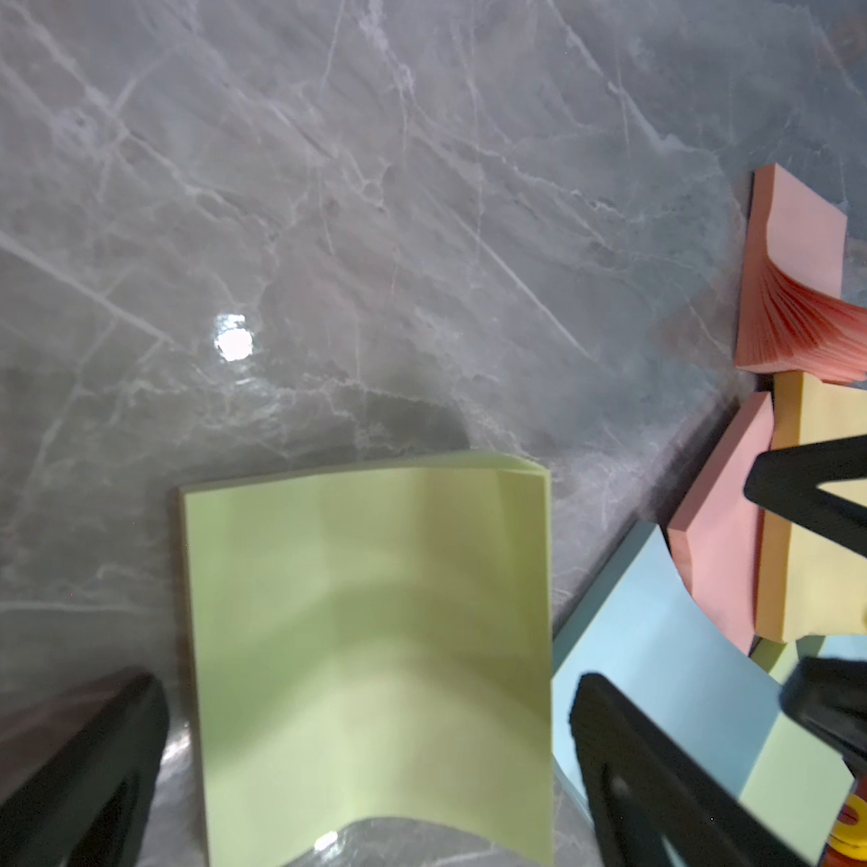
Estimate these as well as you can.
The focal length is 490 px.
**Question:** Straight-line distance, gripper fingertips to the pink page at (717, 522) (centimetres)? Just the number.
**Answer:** 15.9

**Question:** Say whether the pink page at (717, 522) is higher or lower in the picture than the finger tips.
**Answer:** higher

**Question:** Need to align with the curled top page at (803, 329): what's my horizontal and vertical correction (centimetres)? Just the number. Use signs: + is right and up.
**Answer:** [16.3, 3.6]

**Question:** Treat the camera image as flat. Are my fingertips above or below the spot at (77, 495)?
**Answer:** below

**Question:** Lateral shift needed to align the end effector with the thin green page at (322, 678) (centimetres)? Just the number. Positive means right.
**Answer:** -1.1

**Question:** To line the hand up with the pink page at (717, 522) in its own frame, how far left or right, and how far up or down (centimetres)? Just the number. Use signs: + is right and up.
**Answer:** [13.1, -2.5]

